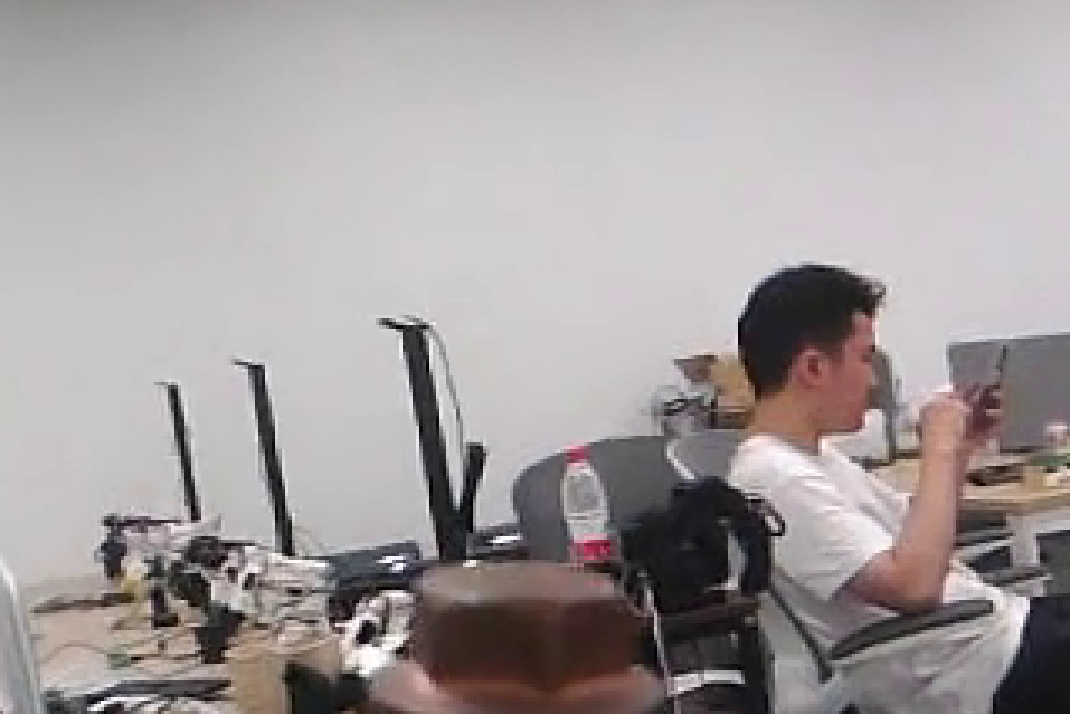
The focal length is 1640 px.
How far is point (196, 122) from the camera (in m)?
4.54
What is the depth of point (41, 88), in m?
4.43
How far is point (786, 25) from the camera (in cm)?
503.5
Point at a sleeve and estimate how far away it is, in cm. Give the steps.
Pixel: (826, 541)
Endpoints: (768, 484), (856, 572)
Apparent size = sqrt((856 - 768)**2 + (572 - 484)**2) = 124 px
Real size ~ 18.7 cm
Distance from the camera = focal length * real size / apparent size = 1640 * 18.7 / 124 = 247.3 cm
